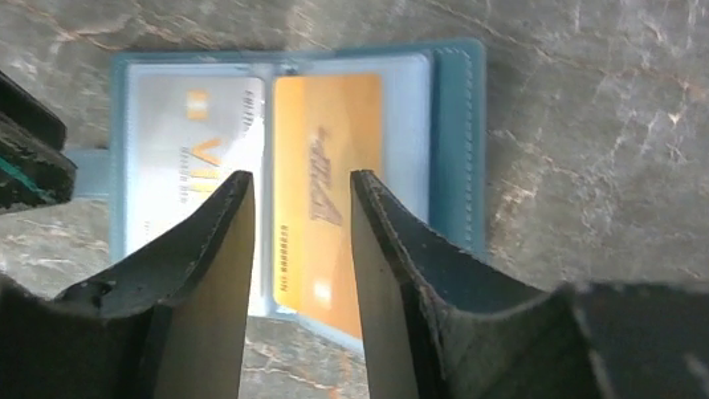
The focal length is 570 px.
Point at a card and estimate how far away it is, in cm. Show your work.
Location: (327, 123)
Endpoints: (327, 76), (327, 324)
Apparent size = 324 - 76 = 248 px
Actual size: about 8.8 cm
Depth = focal length * actual size / apparent size = 570 * 8.8 / 248 = 20.2 cm
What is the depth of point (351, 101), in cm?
19.9
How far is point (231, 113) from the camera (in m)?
0.218
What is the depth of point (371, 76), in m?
0.196
